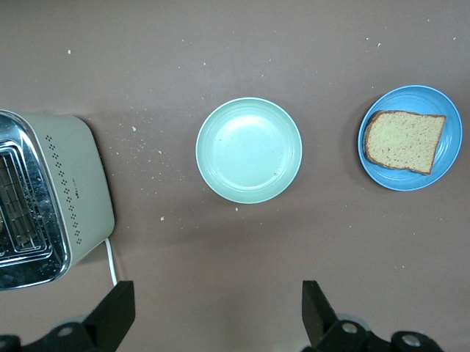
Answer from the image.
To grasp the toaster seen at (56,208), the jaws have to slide left.
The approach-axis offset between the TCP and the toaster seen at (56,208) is 223 mm.
